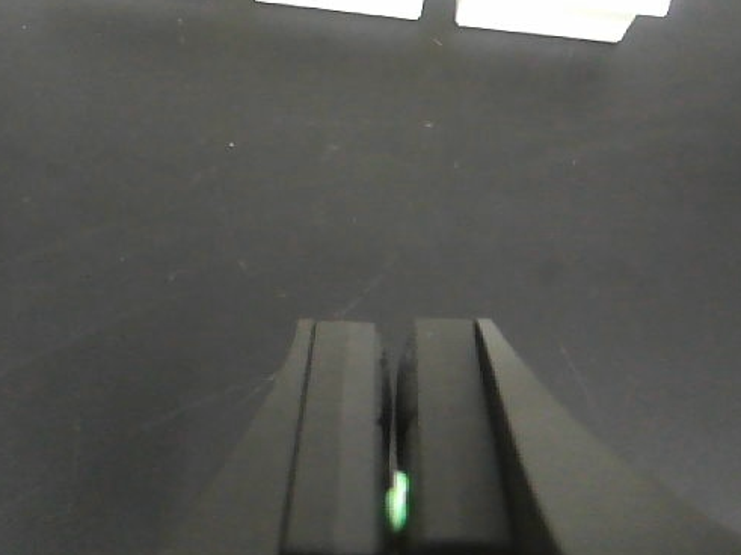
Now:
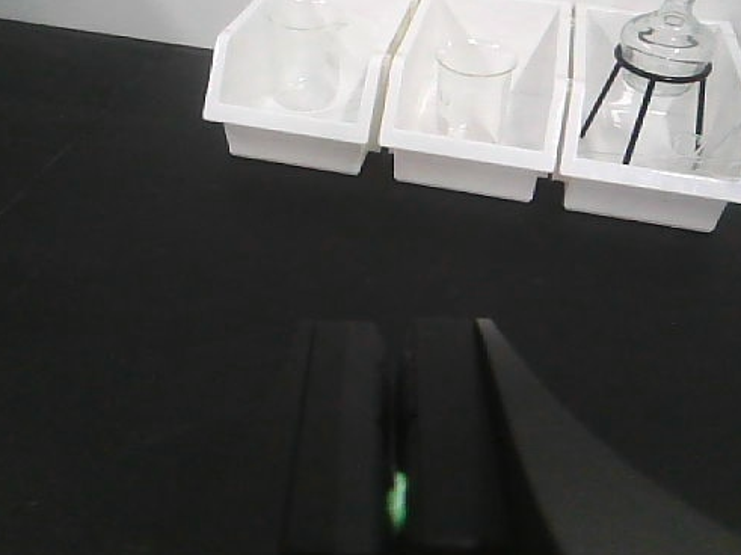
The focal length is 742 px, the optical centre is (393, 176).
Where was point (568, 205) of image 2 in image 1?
[461, 21]
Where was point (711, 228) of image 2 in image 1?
[618, 38]
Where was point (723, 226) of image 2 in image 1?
[631, 35]
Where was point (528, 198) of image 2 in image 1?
[416, 15]
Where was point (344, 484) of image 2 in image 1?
on the gripper
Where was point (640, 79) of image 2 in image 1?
out of view
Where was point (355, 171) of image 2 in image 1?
out of view
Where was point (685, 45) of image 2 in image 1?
out of view
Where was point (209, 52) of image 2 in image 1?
out of view
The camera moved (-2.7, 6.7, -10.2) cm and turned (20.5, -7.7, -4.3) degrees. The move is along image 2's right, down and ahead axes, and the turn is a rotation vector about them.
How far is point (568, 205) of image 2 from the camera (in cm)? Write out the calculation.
In image 1: (461, 21)
Lens distortion: small
Without the rotation = (461, 21) rotated by (-20.5, 7.7, 4.3) degrees = (565, 299)
Parallax in y = 299 - 205 = 94 px
Pixels from centre = 299 - 176 = 123 px
Depth = (focal length · move down - pixels from centre · move ahead) / parallax = (742 · 6.7 - 123 · (-10.2)) / 94 = (4971.4 - (-1254.6)) / 94 = 6226 / 94 = 66.2 cm
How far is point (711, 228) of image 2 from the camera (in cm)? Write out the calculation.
In image 1: (618, 38)
Lens distortion: small
Without the rotation = (618, 38) rotated by (-20.5, 7.7, 4.3) degrees = (734, 329)
Parallax in y = 329 - 228 = 101 px
Pixels from centre = 329 - 176 = 153 px
Depth = (focal length · move down - pixels from centre · move ahead) / parallax = (742 · 6.7 - 153 · (-10.2)) / 101 = (4971.4 - (-1560.6)) / 101 = 6532 / 101 = 64.7 cm
